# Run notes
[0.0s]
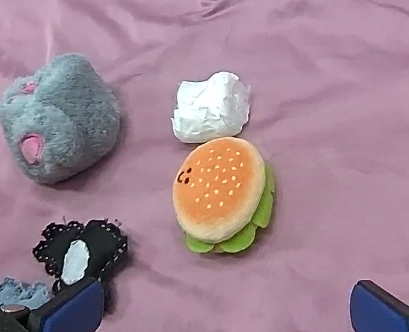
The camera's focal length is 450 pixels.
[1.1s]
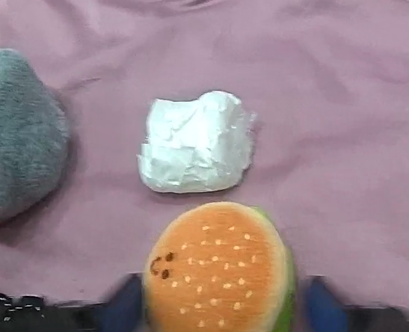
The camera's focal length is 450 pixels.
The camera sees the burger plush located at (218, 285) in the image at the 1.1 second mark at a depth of 122 mm.
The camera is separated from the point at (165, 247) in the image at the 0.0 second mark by 249 mm.
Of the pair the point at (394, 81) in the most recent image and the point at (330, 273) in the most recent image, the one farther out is the point at (394, 81) in the most recent image.
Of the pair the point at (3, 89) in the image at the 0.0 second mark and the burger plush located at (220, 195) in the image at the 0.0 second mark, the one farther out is the point at (3, 89) in the image at the 0.0 second mark.
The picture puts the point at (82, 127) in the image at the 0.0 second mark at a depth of 275 mm.
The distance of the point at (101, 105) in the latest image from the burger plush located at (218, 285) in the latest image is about 142 mm.
